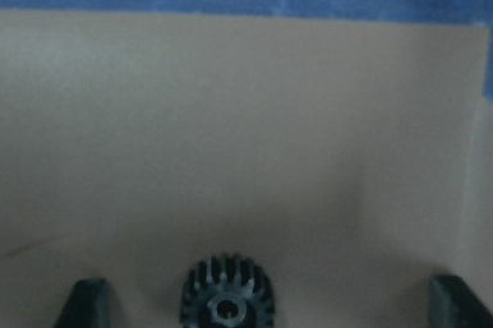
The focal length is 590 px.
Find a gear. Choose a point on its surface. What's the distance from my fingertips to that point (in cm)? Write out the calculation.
Where the fingertips would meet: pixel (265, 296), depth ≈ 16.0 cm
Gear: pixel (229, 305), depth ≈ 14.1 cm
Forward = object depth - fingertip depth = 14.1 - 16.0 = -1.9 cm
Right of the fingertips ≈ -1.0 cm
Down from the fingertips ≈ -0.5 cm
Total distance = √(forward² + right² + down²) = √((-1.9)² + (-1.0)² + (-0.5)²) = 2.2 cm
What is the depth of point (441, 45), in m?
0.135
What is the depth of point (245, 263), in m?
0.142
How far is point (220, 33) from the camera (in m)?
0.134
